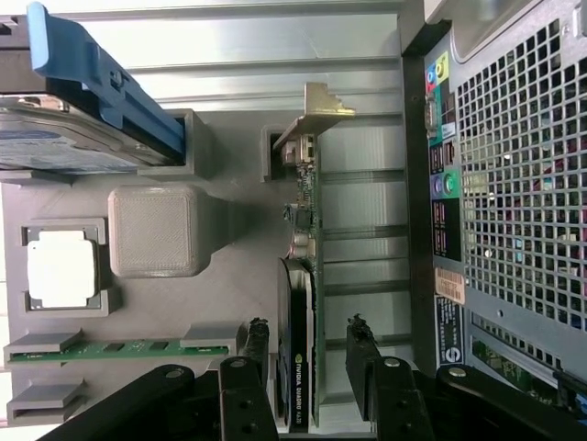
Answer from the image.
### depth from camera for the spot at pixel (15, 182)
The depth of the spot at pixel (15, 182) is 23cm.

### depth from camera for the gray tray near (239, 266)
The depth of the gray tray near (239, 266) is 25cm.

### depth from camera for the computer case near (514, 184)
The depth of the computer case near (514, 184) is 16cm.

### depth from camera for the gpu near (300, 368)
The depth of the gpu near (300, 368) is 18cm.

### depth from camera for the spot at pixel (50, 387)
The depth of the spot at pixel (50, 387) is 24cm.

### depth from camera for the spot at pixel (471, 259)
The depth of the spot at pixel (471, 259) is 19cm.

